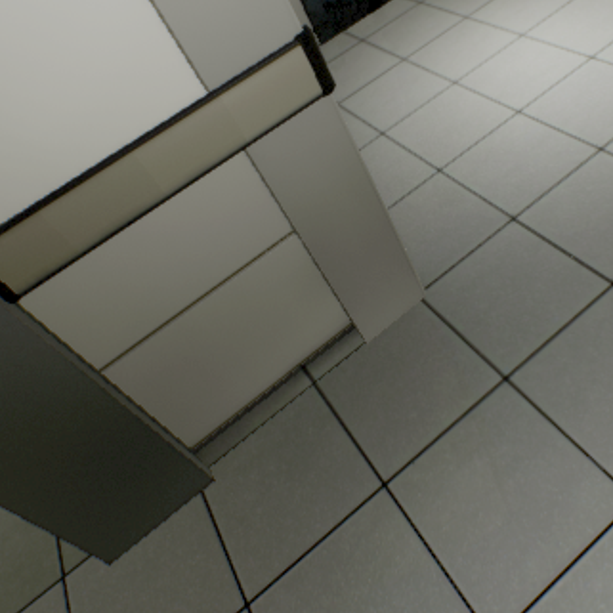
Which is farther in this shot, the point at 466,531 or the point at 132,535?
the point at 132,535

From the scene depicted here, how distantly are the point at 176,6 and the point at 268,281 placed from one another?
2.90 ft

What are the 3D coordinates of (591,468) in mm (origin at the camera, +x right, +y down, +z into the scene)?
(796, 439, 1723)

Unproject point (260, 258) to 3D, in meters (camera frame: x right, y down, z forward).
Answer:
(-0.13, -0.16, 1.91)

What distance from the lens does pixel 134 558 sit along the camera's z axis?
2.23m

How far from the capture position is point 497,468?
1842mm

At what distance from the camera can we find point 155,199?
1.60 metres

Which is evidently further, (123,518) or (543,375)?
(123,518)

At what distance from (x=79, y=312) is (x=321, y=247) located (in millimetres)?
710

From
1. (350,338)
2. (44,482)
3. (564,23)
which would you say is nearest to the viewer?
(44,482)

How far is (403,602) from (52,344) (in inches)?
44.8

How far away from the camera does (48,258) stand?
5.15 feet

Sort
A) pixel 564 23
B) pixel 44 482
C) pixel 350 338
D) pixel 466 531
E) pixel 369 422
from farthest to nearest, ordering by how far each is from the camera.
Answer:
1. pixel 564 23
2. pixel 350 338
3. pixel 369 422
4. pixel 44 482
5. pixel 466 531

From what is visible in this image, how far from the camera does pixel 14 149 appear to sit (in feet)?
4.70

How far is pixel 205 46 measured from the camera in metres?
1.44

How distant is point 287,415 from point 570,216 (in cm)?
129

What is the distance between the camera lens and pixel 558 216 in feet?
7.42

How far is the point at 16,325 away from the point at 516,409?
1409 millimetres

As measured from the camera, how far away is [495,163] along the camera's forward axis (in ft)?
8.47

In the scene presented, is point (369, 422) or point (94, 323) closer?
point (94, 323)

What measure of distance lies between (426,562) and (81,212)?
129 centimetres

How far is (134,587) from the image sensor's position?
7.10 feet

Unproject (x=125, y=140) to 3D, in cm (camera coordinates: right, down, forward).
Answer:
(-44, -42, 152)
